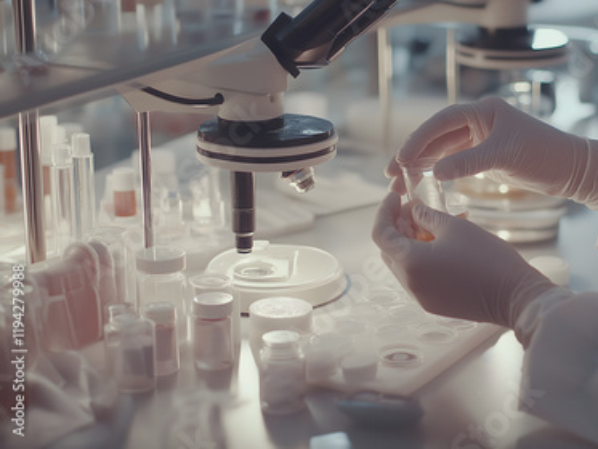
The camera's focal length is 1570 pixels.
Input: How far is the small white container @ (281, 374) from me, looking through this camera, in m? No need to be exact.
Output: 1.08 metres
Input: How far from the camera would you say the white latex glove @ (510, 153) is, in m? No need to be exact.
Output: 1.24 metres
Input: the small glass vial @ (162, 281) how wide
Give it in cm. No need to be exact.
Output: 4 centimetres
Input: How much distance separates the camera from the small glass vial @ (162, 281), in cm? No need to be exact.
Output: 117 centimetres
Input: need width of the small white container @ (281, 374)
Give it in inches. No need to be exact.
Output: 1 inch
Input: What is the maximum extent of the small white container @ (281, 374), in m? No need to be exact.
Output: 0.06 metres
